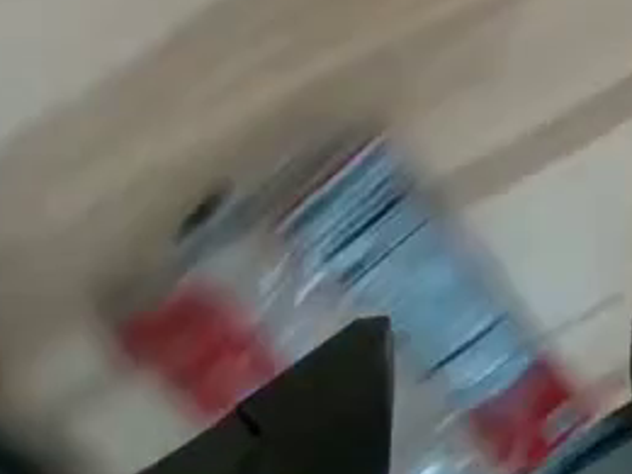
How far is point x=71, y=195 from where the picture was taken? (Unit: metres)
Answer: 0.272
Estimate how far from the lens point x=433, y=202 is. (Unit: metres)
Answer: 0.308
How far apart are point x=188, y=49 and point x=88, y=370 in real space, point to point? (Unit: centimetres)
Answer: 12.9
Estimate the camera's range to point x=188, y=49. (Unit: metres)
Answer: 0.255
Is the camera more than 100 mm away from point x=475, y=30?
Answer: yes
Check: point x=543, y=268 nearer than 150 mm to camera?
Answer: no
